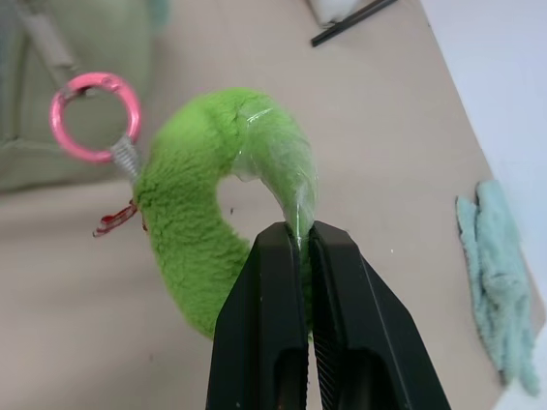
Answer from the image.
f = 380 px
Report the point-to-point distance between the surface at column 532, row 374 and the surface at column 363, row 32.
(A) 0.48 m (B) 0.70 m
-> A
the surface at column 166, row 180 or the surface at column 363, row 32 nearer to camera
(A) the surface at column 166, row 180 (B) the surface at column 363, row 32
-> A
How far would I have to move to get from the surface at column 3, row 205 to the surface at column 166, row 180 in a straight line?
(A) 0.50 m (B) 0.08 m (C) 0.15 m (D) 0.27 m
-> C
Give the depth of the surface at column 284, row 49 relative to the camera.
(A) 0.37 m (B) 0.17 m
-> A
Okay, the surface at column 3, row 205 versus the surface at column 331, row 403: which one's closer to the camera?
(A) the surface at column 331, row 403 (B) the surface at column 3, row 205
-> A
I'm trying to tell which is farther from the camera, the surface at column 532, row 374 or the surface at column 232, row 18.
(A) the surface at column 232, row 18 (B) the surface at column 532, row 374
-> B
